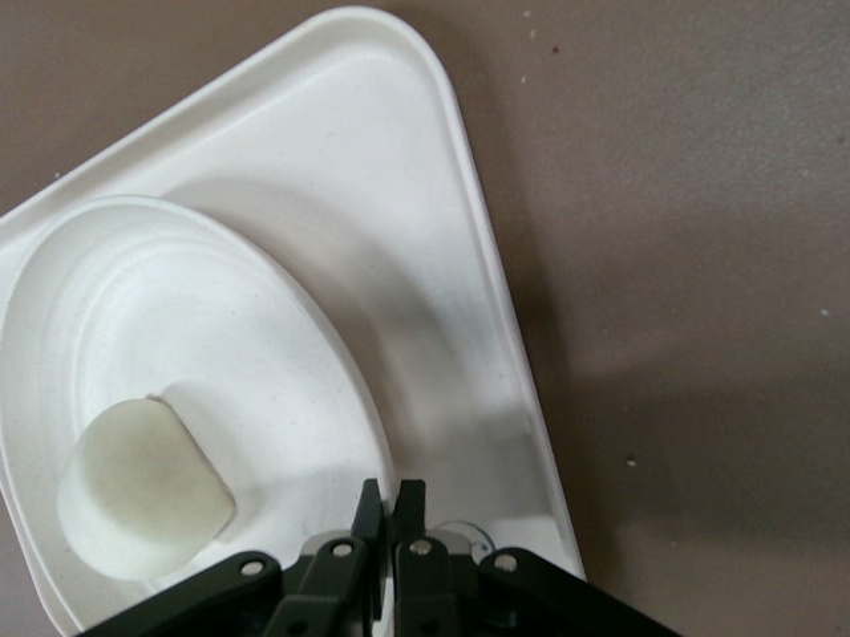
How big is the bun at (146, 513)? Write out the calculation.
True size ≈ 6.3 cm
Edge pixels: (87, 428), (184, 567)
Size in pixels = √((184 − 87)² + (567 − 428)²) = 169 px
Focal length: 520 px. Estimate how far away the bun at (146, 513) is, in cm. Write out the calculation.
Depth = focal length × true size / size in pixels = 520 × 6.3 / 169 = 19.4 cm
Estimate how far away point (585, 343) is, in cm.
14.2
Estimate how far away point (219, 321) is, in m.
0.182
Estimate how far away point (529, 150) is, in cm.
13.9
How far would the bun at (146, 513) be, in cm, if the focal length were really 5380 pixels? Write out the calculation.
Depth = focal length × true size / size in pixels = 5380 × 6.3 / 169 = 200.6 cm
